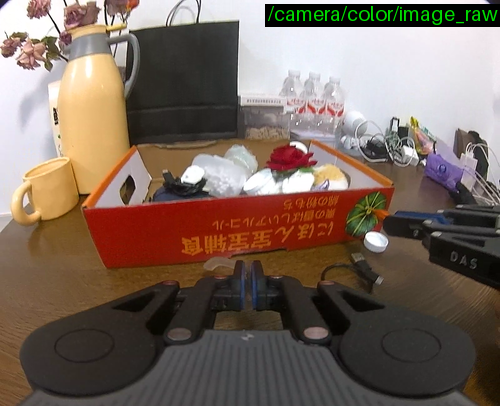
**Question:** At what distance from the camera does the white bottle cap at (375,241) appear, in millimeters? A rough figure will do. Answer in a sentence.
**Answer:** From the lens, the white bottle cap at (375,241) is about 243 mm away.

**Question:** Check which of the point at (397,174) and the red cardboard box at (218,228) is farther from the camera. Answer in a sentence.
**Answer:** Depth comparison of the point at (397,174) and the red cardboard box at (218,228): the farther is the point at (397,174).

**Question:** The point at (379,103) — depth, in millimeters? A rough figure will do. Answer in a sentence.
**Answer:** The point at (379,103) lies at roughly 651 mm from the camera.

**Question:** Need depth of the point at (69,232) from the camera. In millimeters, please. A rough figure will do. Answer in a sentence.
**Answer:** The distance from the camera to the point at (69,232) is 252 mm.

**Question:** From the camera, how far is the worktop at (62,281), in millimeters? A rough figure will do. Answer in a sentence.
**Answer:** The distance from the camera to the worktop at (62,281) is 177 mm.

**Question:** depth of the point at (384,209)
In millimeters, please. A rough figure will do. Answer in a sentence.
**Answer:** By my estimate, the point at (384,209) is 246 mm from the camera.

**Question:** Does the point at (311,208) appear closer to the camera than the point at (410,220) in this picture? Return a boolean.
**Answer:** False

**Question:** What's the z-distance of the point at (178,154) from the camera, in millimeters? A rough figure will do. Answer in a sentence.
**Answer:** The point at (178,154) lies at roughly 386 mm from the camera.

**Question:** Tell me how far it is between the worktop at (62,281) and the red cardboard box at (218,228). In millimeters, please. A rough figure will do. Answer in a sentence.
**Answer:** The estimated distance from the red cardboard box at (218,228) to the worktop at (62,281) is 180 mm.

